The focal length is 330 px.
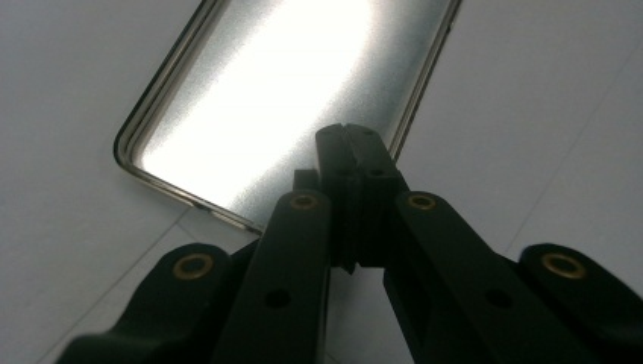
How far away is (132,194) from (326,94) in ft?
0.233

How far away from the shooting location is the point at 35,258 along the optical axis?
0.093 m

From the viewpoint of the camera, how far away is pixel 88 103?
10.3cm

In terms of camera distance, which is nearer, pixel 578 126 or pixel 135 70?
pixel 135 70

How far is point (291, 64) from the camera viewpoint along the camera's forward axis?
117mm

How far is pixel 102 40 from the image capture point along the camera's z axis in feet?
0.352

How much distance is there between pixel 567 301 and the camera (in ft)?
0.172

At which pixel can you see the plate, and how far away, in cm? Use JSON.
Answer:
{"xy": [279, 99], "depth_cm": 11.3}

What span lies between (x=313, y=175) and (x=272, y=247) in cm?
3.9

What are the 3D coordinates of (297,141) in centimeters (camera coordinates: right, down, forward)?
(-0.8, -1.4, 11.2)

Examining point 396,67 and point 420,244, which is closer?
point 420,244

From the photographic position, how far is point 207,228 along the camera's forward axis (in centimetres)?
10.2

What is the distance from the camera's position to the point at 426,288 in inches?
2.37

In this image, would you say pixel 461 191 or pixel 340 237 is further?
pixel 461 191

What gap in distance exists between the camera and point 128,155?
102mm

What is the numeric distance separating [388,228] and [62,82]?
10.9cm

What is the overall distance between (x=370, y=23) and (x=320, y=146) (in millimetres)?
60

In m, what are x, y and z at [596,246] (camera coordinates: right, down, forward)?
(0.104, 0.024, 0.123)
